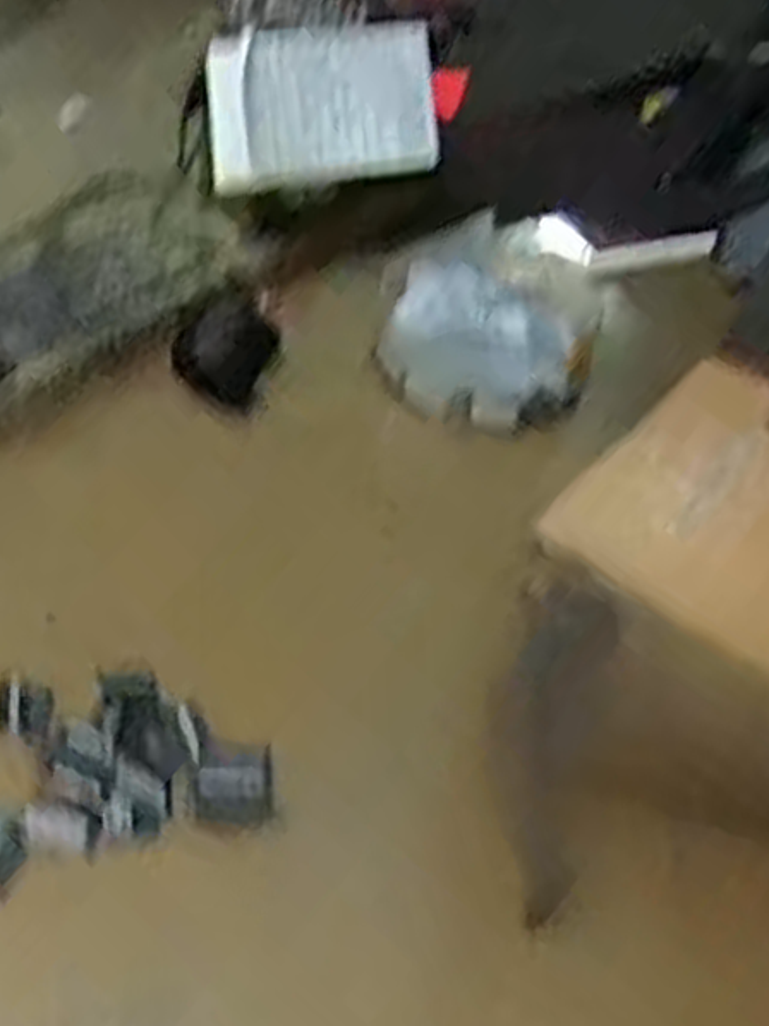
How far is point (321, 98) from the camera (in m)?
0.609
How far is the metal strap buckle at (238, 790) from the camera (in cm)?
43.2
